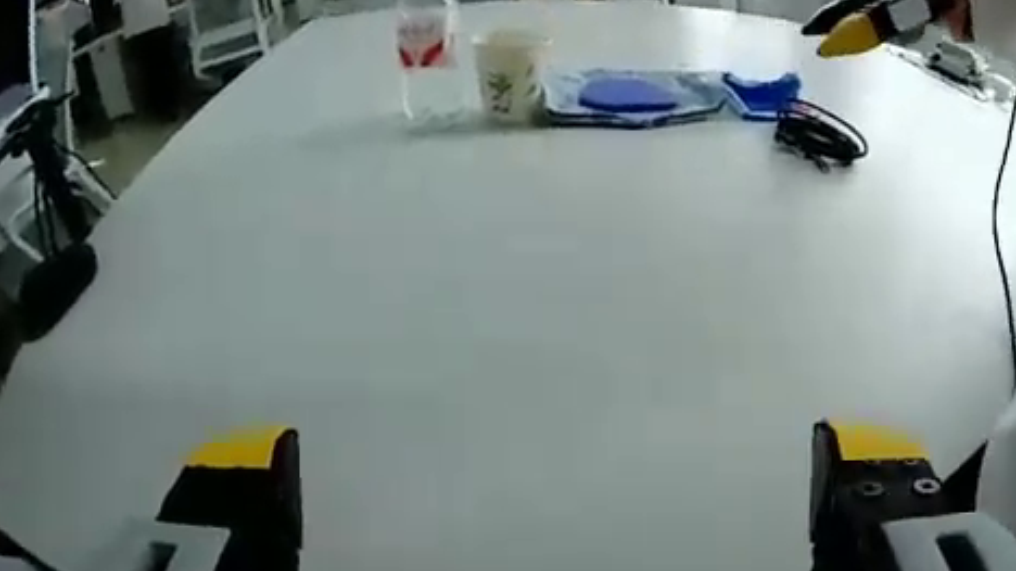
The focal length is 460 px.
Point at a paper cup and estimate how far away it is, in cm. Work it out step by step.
Location: (506, 55)
Opposite edges: (477, 73), (540, 79)
Apparent span = sqrt((540 - 477)**2 + (79 - 73)**2) = 63 px
Real span ~ 5.9 cm
Distance from the camera = focal length * real span / apparent span = 460 * 5.9 / 63 = 43.1 cm
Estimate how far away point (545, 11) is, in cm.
89.9
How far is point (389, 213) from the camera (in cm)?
31.2
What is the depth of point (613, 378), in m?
0.214
